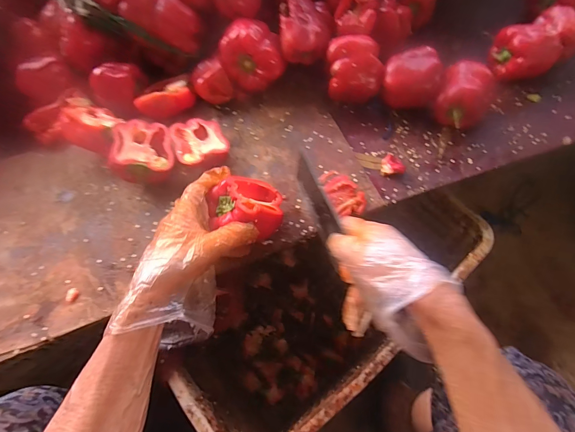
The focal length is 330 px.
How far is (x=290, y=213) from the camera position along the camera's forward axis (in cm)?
45.7

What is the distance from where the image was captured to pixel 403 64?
481 millimetres

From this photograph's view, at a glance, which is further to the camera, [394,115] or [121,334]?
[394,115]

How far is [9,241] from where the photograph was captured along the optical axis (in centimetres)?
47.5

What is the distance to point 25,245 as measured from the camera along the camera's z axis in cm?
47.2

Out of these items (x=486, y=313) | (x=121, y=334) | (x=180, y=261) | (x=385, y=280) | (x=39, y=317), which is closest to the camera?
(x=385, y=280)

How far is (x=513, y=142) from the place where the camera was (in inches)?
19.38

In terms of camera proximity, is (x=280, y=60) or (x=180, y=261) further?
(x=280, y=60)

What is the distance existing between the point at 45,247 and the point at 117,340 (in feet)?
0.795

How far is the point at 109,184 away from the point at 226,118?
7.65 inches

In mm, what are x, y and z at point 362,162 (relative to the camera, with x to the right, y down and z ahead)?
(120, -85, 502)

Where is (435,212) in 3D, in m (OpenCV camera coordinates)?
(0.285, -0.007, 0.594)

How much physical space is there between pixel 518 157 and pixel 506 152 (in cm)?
2.0

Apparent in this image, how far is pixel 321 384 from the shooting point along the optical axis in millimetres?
682

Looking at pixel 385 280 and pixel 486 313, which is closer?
pixel 385 280

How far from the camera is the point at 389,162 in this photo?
0.478 metres

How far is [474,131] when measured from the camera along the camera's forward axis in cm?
50.5

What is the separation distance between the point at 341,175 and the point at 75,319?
38.3 centimetres

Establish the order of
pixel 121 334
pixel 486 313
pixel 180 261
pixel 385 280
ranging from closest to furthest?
pixel 385 280 → pixel 121 334 → pixel 180 261 → pixel 486 313

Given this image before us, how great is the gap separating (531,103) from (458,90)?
0.600ft

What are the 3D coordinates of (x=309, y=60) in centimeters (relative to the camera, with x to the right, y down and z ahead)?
(3.7, -24.9, 51.9)

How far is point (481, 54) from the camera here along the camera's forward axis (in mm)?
558

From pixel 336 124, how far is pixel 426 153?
0.500 ft
